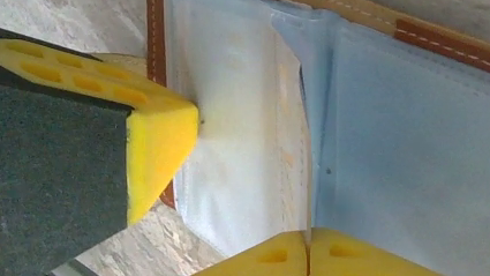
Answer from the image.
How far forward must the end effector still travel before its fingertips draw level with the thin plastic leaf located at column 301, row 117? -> 3.8 cm.
